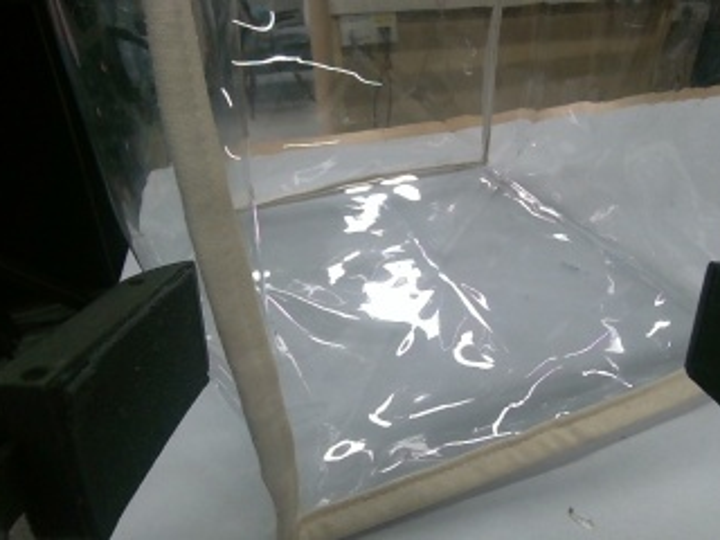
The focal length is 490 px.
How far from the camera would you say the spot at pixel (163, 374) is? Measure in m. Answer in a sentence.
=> The picture puts the spot at pixel (163, 374) at a depth of 0.077 m.
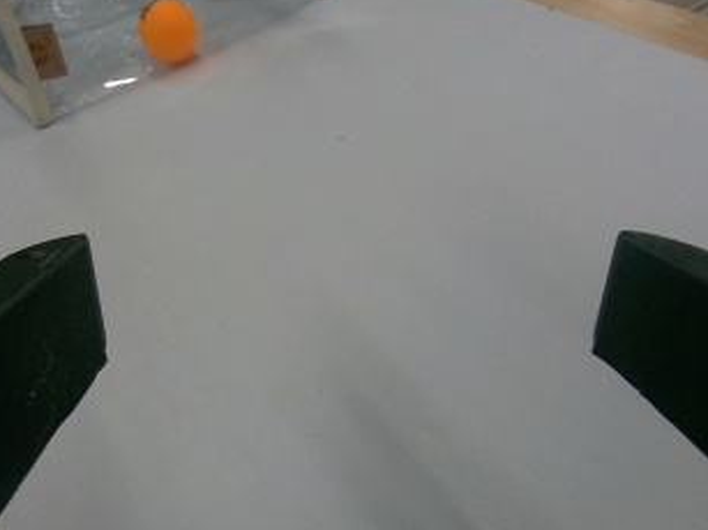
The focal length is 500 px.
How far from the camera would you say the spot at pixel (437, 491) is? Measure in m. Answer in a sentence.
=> The picture puts the spot at pixel (437, 491) at a depth of 0.165 m.
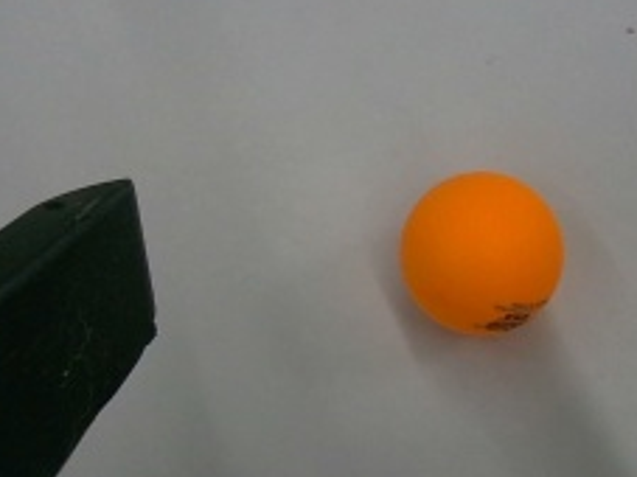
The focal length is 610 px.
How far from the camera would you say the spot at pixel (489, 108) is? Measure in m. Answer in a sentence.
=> The picture puts the spot at pixel (489, 108) at a depth of 0.182 m.
